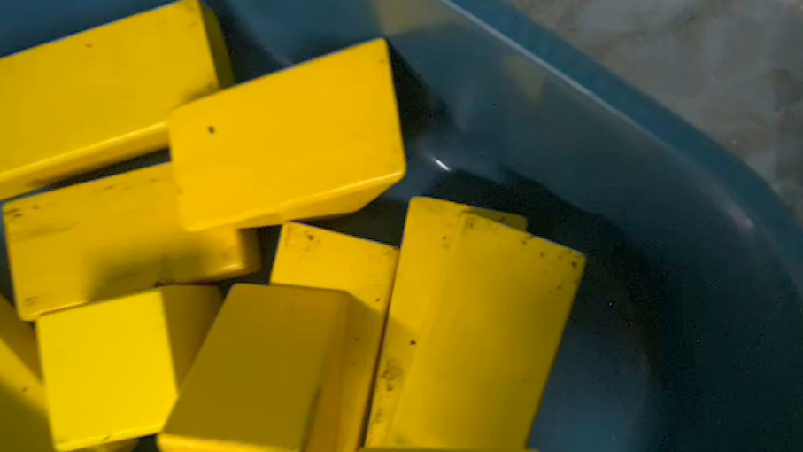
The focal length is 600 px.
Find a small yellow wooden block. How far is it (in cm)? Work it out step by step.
Pixel: (57, 111)
Edge pixels: (31, 49), (72, 174)
Apparent size = sqrt((72 - 31)^2 + (174 - 49)^2) = 132 px
Real size ≈ 3.1 cm
Distance from the camera = focal length * real size / apparent size = 600 * 3.1 / 132 = 14.1 cm
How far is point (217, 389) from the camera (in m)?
0.12
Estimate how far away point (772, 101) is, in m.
0.16
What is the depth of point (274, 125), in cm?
13.6
